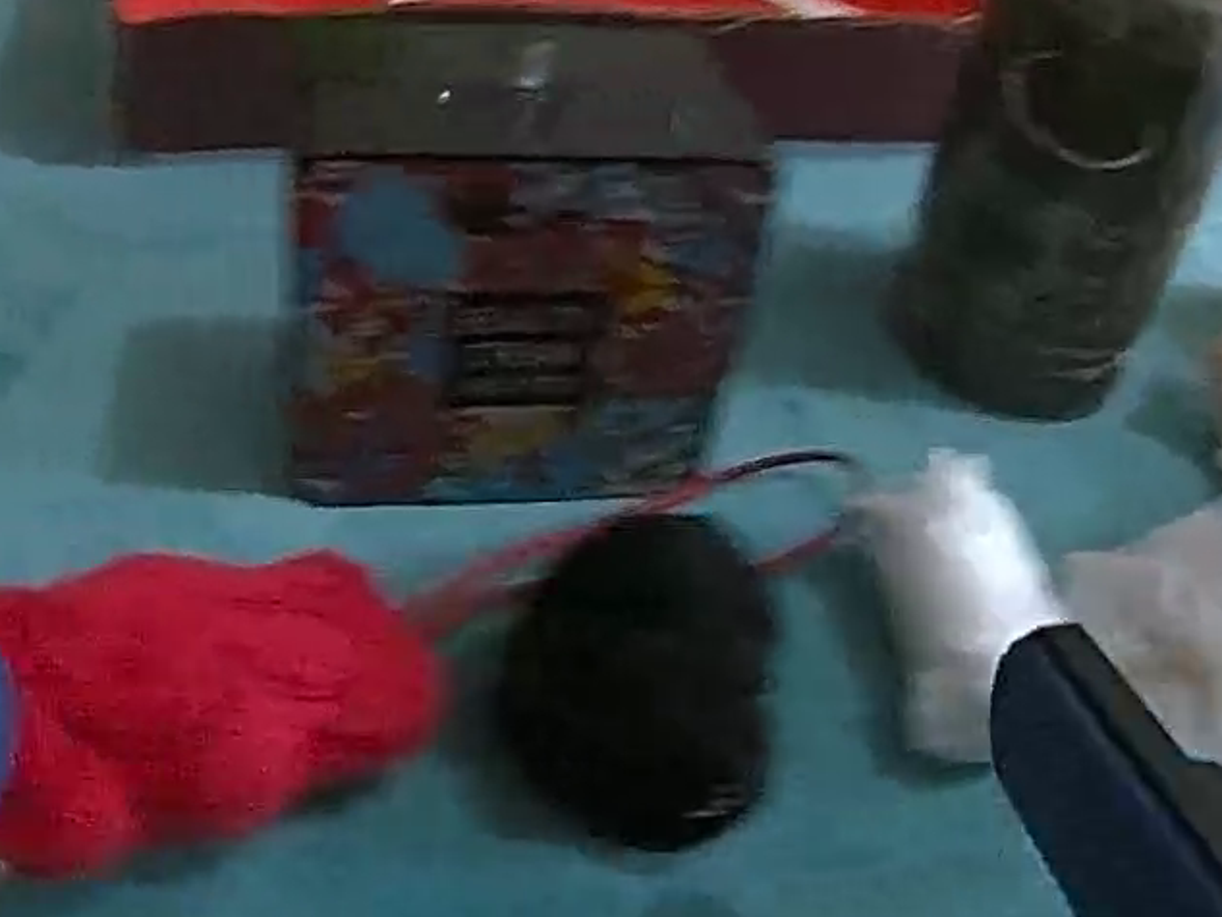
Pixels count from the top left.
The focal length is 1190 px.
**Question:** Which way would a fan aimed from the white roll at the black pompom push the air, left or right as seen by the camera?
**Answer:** left

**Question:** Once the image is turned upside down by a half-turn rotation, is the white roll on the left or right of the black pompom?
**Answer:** left

